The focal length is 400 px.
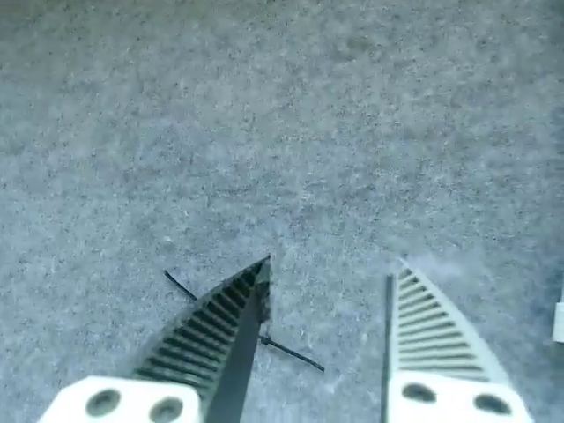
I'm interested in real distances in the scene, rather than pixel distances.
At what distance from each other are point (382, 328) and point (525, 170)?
0.10m

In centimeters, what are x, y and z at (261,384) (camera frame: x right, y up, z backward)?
(-1.1, -9.2, -21.0)

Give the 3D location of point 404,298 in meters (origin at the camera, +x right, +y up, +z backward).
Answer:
(0.032, -0.023, -0.104)

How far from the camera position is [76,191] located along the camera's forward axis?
0.920 ft

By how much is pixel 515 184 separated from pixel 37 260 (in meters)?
0.30

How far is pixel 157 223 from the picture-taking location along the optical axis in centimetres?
25.4

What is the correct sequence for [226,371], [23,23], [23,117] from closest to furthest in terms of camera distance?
[226,371] → [23,117] → [23,23]

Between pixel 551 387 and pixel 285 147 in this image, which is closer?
pixel 551 387

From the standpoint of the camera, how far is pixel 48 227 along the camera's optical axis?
0.28 meters

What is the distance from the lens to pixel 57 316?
0.851 ft

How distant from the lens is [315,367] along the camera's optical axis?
20.4cm

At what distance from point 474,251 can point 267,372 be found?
12.2 cm

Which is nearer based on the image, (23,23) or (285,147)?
(285,147)

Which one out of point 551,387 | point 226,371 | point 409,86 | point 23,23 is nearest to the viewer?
point 226,371

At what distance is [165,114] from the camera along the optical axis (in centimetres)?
27.4

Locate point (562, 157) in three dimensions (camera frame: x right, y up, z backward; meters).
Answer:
(0.136, 0.026, -0.193)

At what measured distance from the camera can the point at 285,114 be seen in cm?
24.5

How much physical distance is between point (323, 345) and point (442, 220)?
0.289 ft

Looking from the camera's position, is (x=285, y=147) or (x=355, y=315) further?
(x=285, y=147)

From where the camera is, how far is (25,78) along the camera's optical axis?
12.82 inches

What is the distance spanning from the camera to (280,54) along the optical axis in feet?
0.84

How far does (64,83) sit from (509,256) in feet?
1.07

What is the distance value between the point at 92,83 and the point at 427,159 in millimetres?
247
